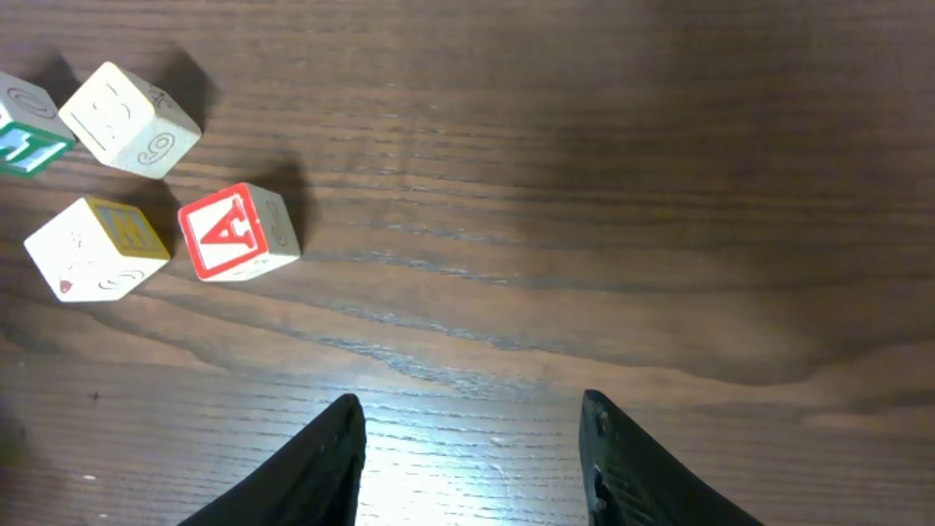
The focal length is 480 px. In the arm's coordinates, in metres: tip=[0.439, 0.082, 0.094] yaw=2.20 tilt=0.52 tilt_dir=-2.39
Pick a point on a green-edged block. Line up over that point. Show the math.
Green-edged block: pixel (34, 146)
Going straight down, the gripper lands at: (482, 366)
Offset right in the picture: about -0.194 m
Offset up in the picture: about 0.093 m
Picture right, in the arm's axes = (cos(yaw), sin(yaw)) = (cos(2.20), sin(2.20)) = (-0.589, 0.808)
Picture up, in the arm's axes = (-sin(yaw), cos(yaw)) = (-0.808, -0.589)
Move = offset right * picture right + offset up * picture up = -0.194 * (-0.589, 0.808) + 0.093 * (-0.808, -0.589) = (0.039, -0.212) m
New position = tip + move = (0.439, 0.082) + (0.039, -0.212) = (0.478, -0.130) m
Distance to move = sqrt(0.039^2 + (-0.212)^2) = 0.216 m
Lined up to begin with (within 0.02 m)? 0.216 >= 0.02, so no
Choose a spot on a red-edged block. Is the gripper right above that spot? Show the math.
Red-edged block: pixel (241, 241)
Going straight down, the gripper lands at: (482, 366)
Offset right in the picture: about -0.089 m
Offset up in the picture: about 0.048 m
Picture right, in the arm's axes = (cos(yaw), sin(yaw)) = (cos(2.20), sin(2.20)) = (-0.589, 0.808)
Picture up, in the arm's axes = (-sin(yaw), cos(yaw)) = (-0.808, -0.589)
Move = offset right * picture right + offset up * picture up = -0.089 * (-0.589, 0.808) + 0.048 * (-0.808, -0.589) = (0.014, -0.100) m
New position = tip + move = (0.439, 0.082) + (0.014, -0.100) = (0.453, -0.018) m
Distance to move = sqrt(0.014^2 + (-0.100)^2) = 0.101 m
Lined up (within 0.02 m)? 0.101 >= 0.02, so no
